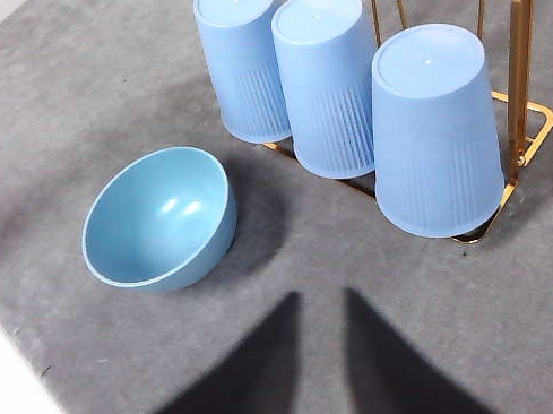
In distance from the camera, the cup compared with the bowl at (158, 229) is closer.
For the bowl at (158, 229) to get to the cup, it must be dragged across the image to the right.
